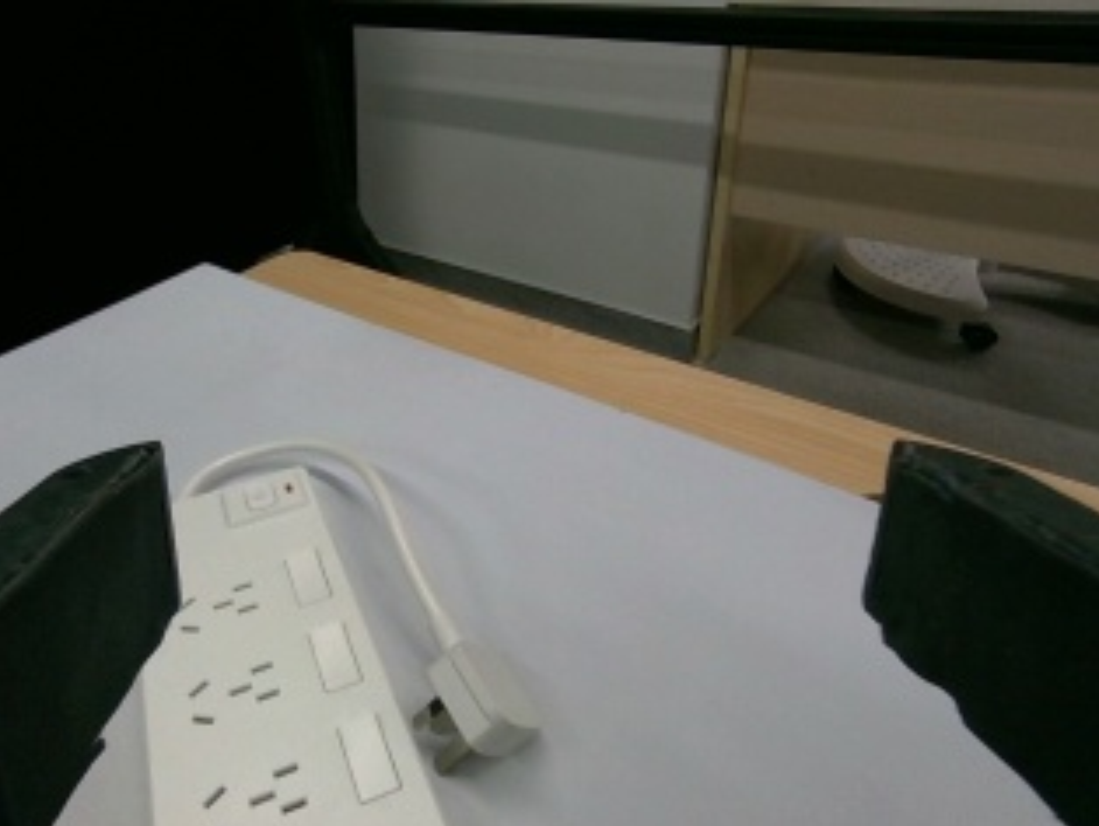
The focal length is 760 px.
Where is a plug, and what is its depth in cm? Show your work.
Pixel: (477, 712)
Endpoints: (444, 656), (493, 753)
Size in pixels = sqrt((493 - 444)^2 + (753 - 656)^2) = 109 px
True size ≈ 3.5 cm
Depth = focal length * true size / size in pixels = 760 * 3.5 / 109 = 24.4 cm
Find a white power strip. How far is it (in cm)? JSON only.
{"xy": [281, 750], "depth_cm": 25.4}
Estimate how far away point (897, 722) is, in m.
0.27
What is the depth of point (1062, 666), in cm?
6.7
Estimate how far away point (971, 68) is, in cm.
114.5
